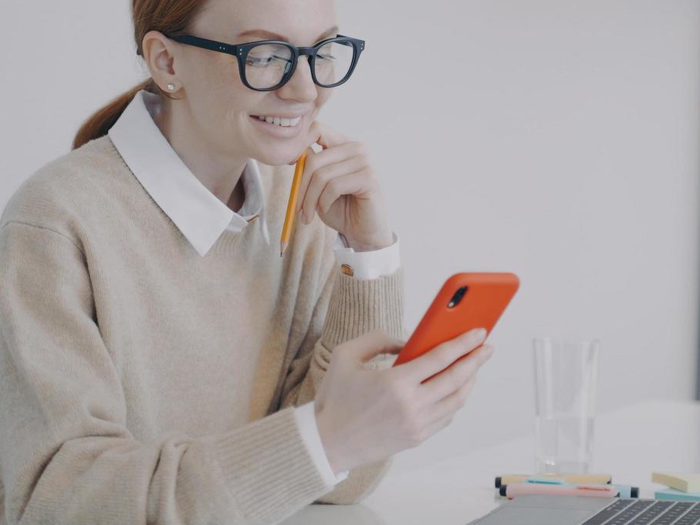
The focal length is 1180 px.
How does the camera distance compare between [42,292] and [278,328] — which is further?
[278,328]

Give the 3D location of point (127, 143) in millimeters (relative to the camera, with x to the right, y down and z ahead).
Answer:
(-262, -141, 1402)

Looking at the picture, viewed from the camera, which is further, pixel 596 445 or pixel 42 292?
pixel 596 445

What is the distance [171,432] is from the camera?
1272mm

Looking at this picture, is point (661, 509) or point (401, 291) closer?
point (661, 509)

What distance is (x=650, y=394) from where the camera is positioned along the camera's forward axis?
396 centimetres

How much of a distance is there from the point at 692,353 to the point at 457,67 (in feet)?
4.11

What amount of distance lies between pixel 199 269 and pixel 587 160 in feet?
8.90

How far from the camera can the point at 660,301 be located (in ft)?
12.9

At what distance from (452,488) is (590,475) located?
6.3 inches

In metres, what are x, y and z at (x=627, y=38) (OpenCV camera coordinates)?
(0.93, -0.75, 3.90)

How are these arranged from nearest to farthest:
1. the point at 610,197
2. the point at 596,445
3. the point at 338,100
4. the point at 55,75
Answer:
the point at 596,445, the point at 55,75, the point at 338,100, the point at 610,197

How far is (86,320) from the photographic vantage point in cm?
119

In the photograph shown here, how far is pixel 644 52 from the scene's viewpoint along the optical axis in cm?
390

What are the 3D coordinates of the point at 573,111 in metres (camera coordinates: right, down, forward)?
(0.74, -0.50, 3.89)

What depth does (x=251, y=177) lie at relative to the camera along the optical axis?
152 cm

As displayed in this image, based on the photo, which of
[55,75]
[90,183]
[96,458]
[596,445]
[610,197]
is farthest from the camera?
[610,197]

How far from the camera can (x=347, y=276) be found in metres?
1.48

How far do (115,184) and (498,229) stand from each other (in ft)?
8.41

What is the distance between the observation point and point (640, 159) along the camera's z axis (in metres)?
3.93

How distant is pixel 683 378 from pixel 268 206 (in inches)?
106

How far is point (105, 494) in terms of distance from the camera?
3.47 ft

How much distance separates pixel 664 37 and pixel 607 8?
0.21m
